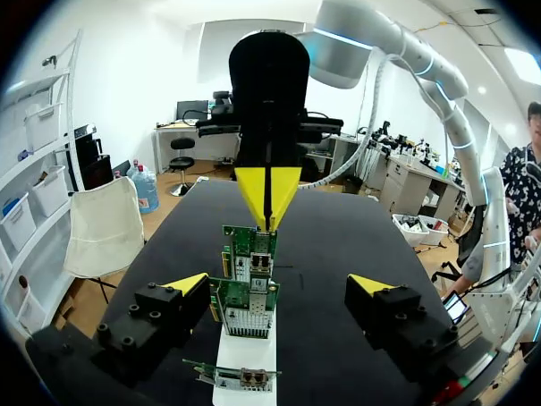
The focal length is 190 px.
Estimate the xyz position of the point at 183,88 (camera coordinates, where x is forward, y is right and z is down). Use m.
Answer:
(2.526, -1.490, -1.962)

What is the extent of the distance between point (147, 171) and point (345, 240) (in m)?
1.929

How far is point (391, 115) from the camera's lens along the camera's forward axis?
7.677 feet

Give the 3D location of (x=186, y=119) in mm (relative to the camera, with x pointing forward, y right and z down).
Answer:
(2713, -1415, -1404)

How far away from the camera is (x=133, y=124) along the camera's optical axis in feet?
5.825

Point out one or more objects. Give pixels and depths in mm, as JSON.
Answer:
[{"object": "white holder", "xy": [242, 366], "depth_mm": 179}, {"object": "cards", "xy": [249, 306], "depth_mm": 164}]

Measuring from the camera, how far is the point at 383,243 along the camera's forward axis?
43.4 cm

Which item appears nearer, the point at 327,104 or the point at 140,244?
the point at 140,244

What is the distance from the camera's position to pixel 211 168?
9.341 ft

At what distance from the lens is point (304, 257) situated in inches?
15.04

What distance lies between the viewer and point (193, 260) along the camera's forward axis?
34.5 cm

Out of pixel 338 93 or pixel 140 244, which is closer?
pixel 140 244

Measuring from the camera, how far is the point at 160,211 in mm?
1751

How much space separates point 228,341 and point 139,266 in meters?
0.236

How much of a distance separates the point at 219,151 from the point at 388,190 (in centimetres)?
253.7

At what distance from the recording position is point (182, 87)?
99.18 inches

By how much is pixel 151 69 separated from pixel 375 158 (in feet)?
10.885

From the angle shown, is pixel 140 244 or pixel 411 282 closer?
pixel 411 282
